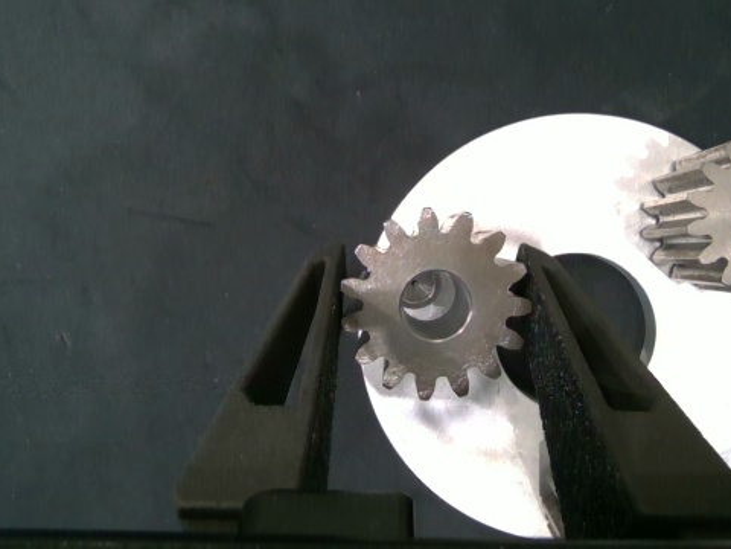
Q: How far away does the white carrier disc at (702, 388) sit from the point where this was shot? Tell me briefly.
A: 15.1 cm.
Q: How far away does the small silver planetary gear at (437, 305) sit from the point where this was shot? Tell me briefly.
A: 11.6 cm.
Q: How far away does the surface at (457, 185) sit from the point where this was shot? Tell me briefly.
A: 15.4 cm.
Q: How far away does the surface at (344, 102) sit from the point where this was shot? Tell me briefly.
A: 16.3 cm.
Q: How far away does the surface at (657, 194) sit from the point where this was shot? Tell me briefly.
A: 15.0 cm.
Q: How far away does the surface at (98, 159) sit from the point where this was shot? Tell me briefly.
A: 17.1 cm.
